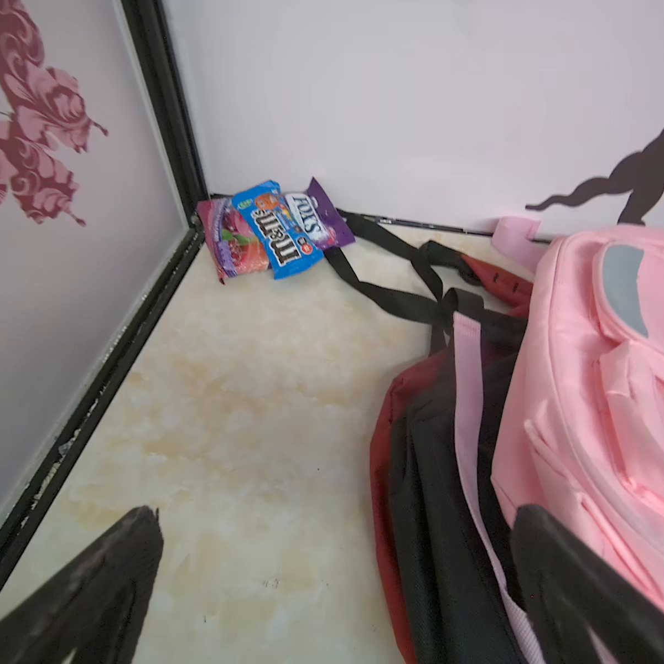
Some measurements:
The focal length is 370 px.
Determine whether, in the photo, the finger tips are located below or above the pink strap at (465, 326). below
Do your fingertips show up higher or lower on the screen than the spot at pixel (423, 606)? higher
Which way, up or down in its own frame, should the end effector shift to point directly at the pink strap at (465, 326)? down
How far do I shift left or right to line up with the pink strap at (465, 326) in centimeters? right by 11.4
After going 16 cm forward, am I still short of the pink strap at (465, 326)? yes
